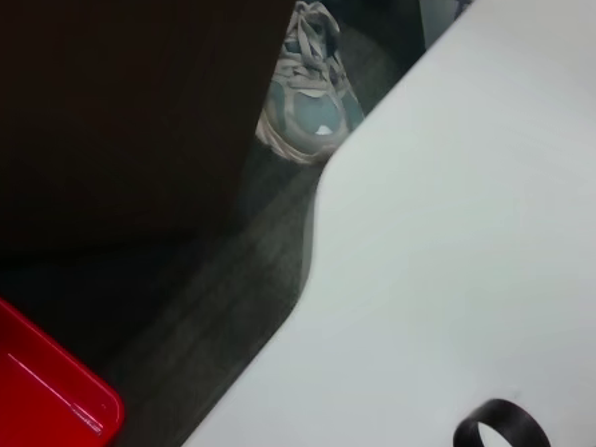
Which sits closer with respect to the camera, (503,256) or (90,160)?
(503,256)

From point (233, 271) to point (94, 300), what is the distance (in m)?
0.204

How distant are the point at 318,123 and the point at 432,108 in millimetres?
882

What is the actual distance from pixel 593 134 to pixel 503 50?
0.165 feet

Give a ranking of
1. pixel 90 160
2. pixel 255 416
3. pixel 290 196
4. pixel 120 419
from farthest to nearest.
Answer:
pixel 290 196 > pixel 90 160 > pixel 120 419 > pixel 255 416

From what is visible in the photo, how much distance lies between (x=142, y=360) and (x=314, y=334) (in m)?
0.908

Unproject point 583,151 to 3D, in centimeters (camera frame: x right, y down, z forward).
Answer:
(11.1, -2.8, 31.4)

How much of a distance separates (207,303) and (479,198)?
36.28 inches

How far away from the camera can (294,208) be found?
1296 millimetres

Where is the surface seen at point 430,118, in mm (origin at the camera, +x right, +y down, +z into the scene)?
(50, -40, 307)

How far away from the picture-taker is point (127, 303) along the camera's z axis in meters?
1.159

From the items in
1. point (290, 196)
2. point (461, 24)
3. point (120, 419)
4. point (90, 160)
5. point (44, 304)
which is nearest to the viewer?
point (461, 24)

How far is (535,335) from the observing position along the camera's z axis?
270 mm

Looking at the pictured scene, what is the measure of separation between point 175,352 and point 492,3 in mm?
878

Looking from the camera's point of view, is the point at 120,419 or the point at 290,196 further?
the point at 290,196

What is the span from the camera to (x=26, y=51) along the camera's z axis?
721mm

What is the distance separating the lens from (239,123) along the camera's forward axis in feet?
3.029

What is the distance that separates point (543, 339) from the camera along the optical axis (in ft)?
0.887

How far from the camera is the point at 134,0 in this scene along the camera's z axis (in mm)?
695

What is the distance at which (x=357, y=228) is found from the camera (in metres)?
0.278

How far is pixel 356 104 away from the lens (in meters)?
1.206

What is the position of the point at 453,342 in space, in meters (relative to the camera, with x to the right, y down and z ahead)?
(0.051, 0.039, 0.263)

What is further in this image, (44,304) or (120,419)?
(44,304)
